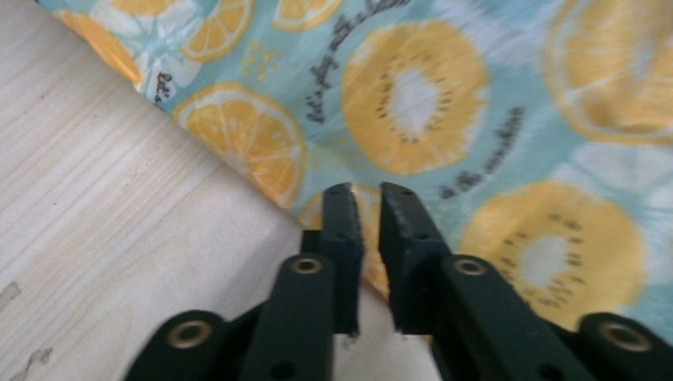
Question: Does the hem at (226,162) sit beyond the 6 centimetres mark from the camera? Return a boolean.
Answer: true

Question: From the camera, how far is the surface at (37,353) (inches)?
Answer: about 4.6 inches

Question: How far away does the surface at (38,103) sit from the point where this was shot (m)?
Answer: about 0.146 metres

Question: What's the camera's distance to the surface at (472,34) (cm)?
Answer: about 13.2 centimetres

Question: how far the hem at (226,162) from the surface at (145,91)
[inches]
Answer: about 1.7 inches

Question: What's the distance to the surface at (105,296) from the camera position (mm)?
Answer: about 123 millimetres

